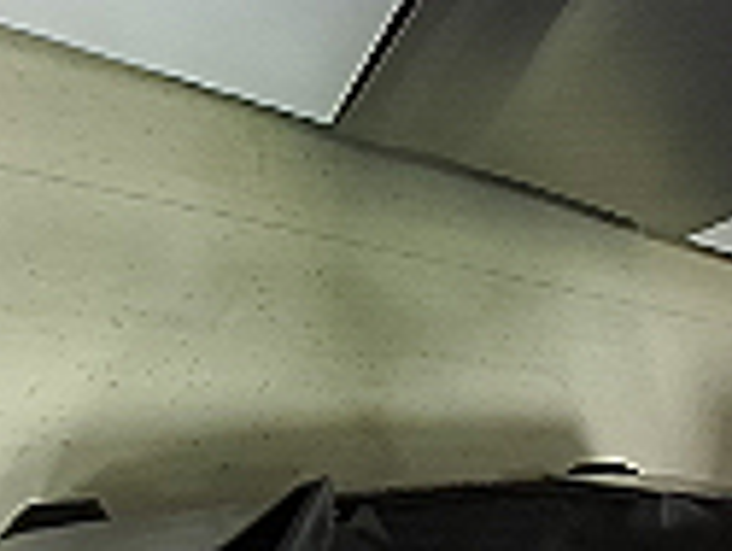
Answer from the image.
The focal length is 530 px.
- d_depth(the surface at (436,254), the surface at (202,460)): 199 millimetres
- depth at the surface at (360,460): 619 millimetres
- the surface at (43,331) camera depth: 544 millimetres
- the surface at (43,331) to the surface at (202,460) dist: 198 millimetres
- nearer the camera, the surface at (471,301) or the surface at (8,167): The surface at (8,167)
